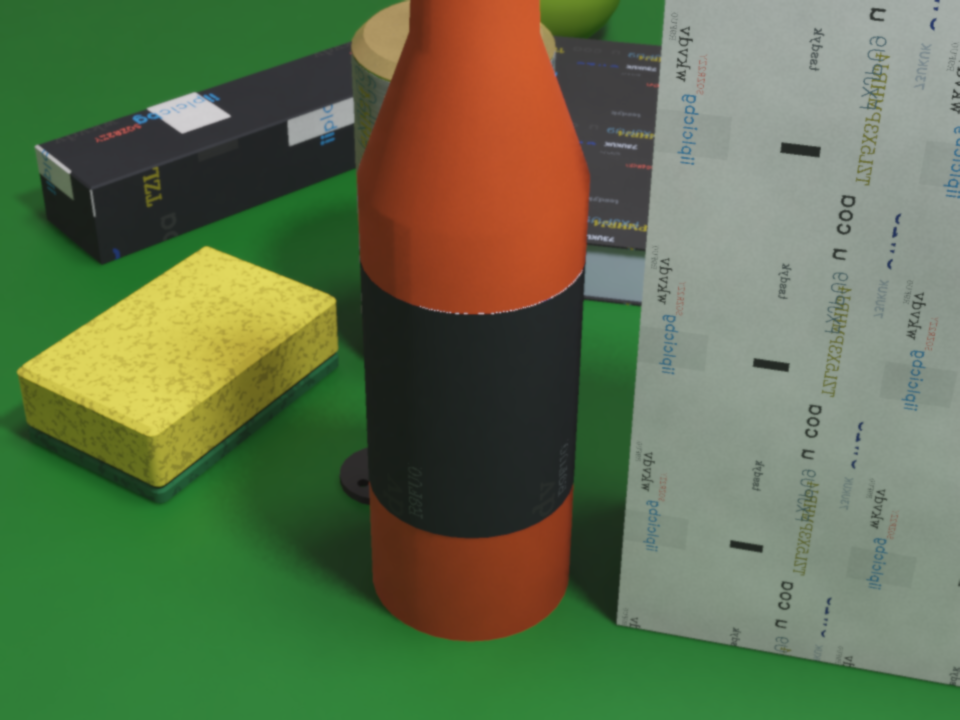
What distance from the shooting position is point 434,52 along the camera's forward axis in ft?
1.290

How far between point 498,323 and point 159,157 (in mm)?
270

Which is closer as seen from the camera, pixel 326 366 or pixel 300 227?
pixel 326 366

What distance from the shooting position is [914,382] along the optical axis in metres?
0.416

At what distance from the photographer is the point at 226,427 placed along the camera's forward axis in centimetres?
54.5

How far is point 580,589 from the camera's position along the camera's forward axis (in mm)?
501

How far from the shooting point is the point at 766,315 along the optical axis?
41.5 cm

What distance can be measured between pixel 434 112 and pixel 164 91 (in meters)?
0.401

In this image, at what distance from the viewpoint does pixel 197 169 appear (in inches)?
25.76

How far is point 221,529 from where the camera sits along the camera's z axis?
522 millimetres

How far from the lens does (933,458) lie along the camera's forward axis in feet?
1.402

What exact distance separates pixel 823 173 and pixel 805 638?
5.89 inches

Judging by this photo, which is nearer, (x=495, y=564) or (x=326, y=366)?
(x=495, y=564)

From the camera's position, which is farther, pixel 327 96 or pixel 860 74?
pixel 327 96

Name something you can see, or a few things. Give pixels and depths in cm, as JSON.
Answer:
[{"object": "sponge", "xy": [180, 372], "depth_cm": 53.8}]

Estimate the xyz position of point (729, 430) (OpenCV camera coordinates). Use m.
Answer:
(0.066, 0.019, 0.438)

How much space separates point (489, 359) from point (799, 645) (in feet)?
0.431

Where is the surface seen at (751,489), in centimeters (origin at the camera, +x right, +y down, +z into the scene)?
(7.3, 3.5, 44.7)
